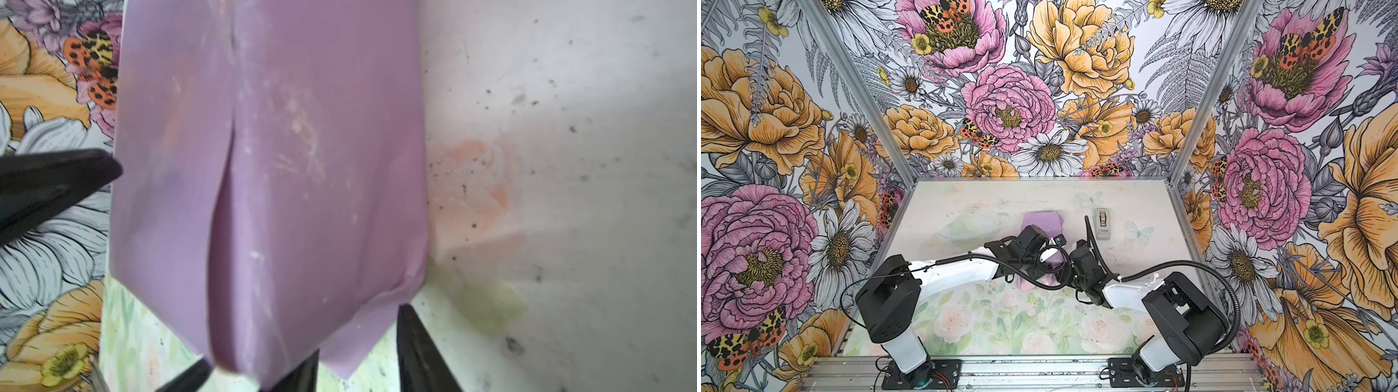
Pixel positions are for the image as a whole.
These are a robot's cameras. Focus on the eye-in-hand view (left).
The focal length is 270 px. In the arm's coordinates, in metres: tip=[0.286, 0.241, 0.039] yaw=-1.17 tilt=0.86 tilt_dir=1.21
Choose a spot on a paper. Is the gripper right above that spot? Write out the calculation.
Paper: pixel (273, 122)
Where the gripper would land: (400, 294)
Offset right in the picture ≈ 0.009 m (as if seen from straight overhead; perspective puts the point's pixel left of the landing spot)
Offset up in the picture ≈ 0.058 m
Picture right, in the arm's axes = (cos(yaw), sin(yaw)) = (cos(-1.17), sin(-1.17)) = (0.390, -0.921)
Picture up, in the arm's axes = (-sin(yaw), cos(yaw)) = (0.921, 0.390)
Move = offset right * picture right + offset up * picture up = 0.009 * (0.390, -0.921) + 0.058 * (0.921, 0.390) = (0.057, 0.014) m
New position = tip + move = (0.286, 0.241) + (0.057, 0.014) = (0.343, 0.255) m
Distance to move = sqrt(0.057^2 + 0.014^2) = 0.059 m
Lined up (within 0.02 m)? 0.059 >= 0.02, so no
